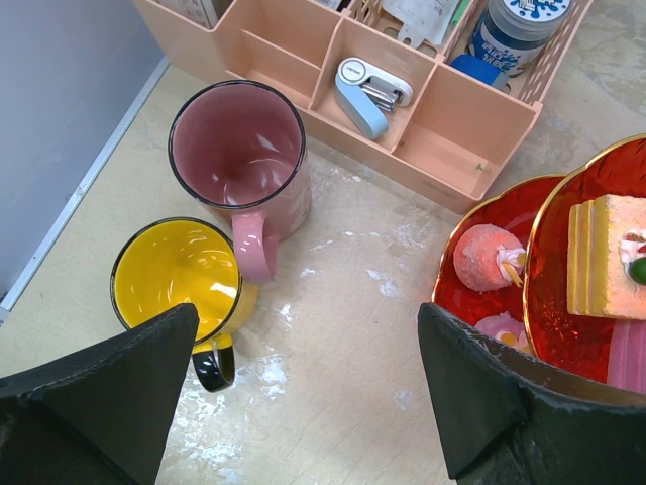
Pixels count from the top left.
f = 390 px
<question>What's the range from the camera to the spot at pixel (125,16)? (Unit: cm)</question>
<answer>approx. 36.8cm</answer>
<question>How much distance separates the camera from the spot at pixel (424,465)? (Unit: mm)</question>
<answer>approx. 317mm</answer>
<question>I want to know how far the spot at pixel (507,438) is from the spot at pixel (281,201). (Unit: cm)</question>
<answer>approx. 20.2cm</answer>
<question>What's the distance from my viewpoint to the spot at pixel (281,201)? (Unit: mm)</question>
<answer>approx. 256mm</answer>
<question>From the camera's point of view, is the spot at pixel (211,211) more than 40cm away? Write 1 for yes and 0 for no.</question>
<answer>0</answer>
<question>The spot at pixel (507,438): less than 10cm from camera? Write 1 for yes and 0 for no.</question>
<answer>1</answer>
